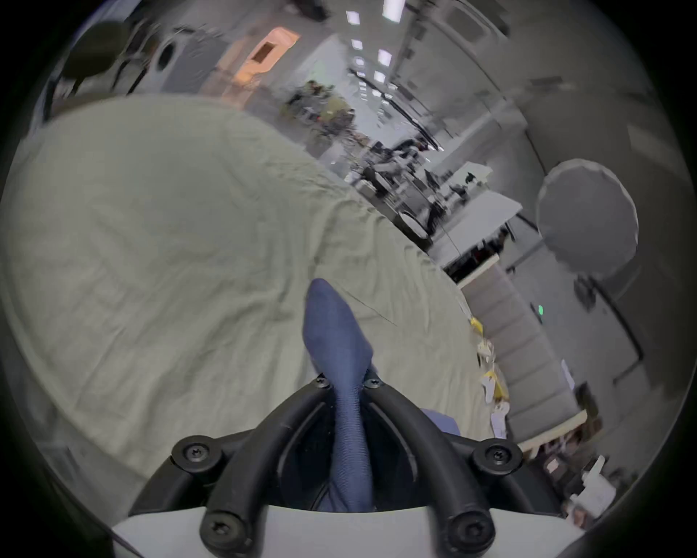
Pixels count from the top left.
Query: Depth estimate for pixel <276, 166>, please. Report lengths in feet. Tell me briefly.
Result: It's 1.9 feet away.
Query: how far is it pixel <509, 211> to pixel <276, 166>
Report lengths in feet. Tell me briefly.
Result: Around 10.2 feet.
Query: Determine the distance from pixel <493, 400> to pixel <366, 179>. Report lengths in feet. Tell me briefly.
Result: 12.9 feet
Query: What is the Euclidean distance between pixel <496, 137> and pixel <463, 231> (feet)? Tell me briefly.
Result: Roughly 14.4 feet in a straight line.
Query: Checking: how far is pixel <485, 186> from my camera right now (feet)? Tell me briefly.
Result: Looks like 10.6 feet.
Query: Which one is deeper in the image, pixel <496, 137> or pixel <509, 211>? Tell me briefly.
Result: Pixel <496, 137> is deeper.
